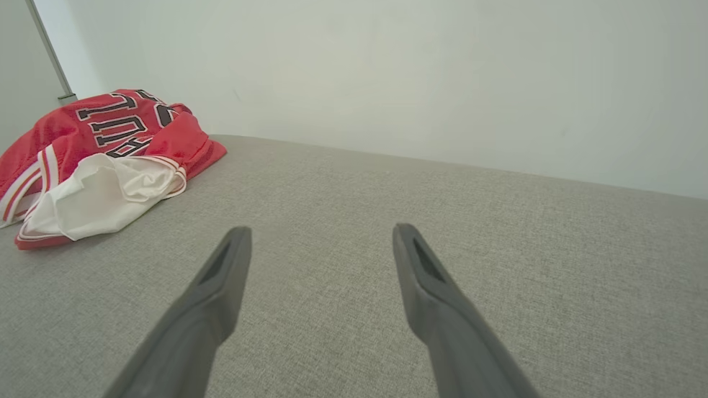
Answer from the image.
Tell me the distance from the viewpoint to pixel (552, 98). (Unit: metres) 0.482 m.
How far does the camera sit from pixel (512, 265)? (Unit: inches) 8.7 in.
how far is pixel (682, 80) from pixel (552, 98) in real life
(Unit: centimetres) 13.1 cm.
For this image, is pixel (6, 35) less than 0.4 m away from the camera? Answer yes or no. No.
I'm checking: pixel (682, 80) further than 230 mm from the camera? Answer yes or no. Yes.
